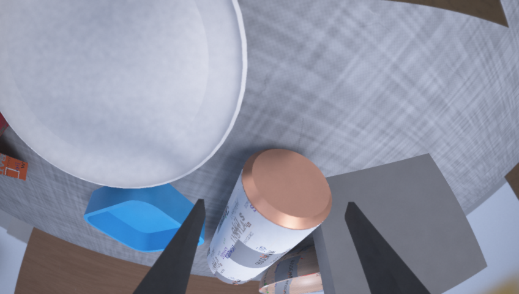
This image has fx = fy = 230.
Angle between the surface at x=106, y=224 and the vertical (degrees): 0
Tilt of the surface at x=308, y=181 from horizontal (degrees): 90
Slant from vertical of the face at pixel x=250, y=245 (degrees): 60
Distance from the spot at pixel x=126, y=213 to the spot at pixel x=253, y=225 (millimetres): 138
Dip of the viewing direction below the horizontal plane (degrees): 45
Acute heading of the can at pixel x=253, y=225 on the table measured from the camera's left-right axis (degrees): 71
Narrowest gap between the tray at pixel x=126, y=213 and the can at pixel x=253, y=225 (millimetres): 6
